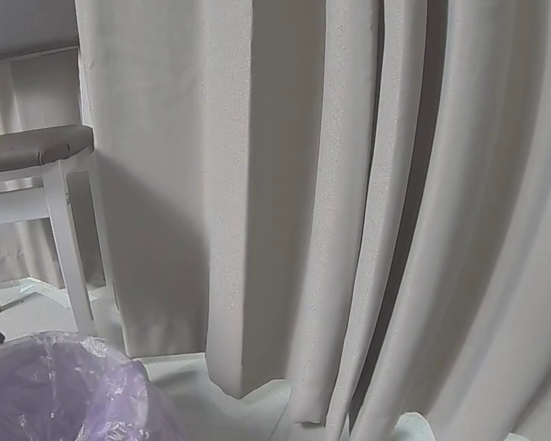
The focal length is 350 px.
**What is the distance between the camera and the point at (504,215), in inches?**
Approx. 16in

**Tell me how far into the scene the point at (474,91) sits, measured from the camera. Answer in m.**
Approx. 0.29m

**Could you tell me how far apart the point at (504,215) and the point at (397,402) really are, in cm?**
Approx. 27cm

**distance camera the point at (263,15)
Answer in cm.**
Approx. 35cm

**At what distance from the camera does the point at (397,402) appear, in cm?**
Approx. 41cm

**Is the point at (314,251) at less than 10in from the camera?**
No

